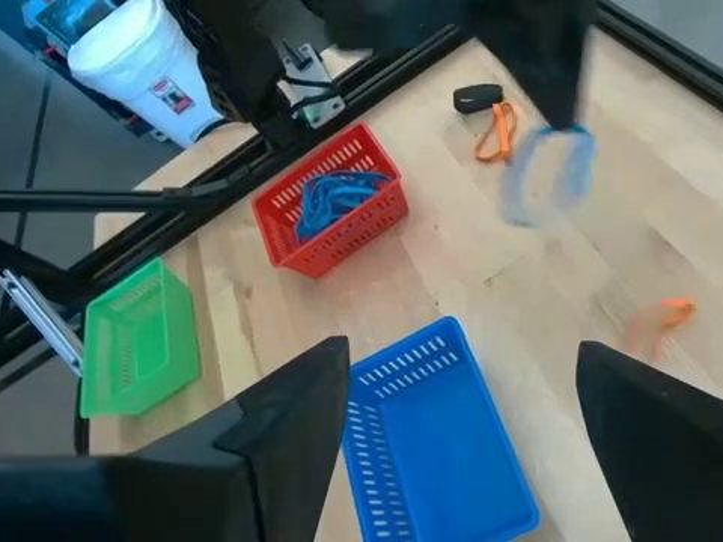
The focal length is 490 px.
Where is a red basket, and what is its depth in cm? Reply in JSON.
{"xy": [351, 152], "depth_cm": 53.9}
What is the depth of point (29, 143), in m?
3.272
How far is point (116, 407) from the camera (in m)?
0.496
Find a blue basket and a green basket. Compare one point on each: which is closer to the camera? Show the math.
Blue basket: pixel (439, 484), depth ≈ 36.7 cm
Green basket: pixel (127, 310), depth ≈ 58.1 cm
Comparison: 36.7 < 58.1
Closer to the camera: blue basket
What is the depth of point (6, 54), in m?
4.375
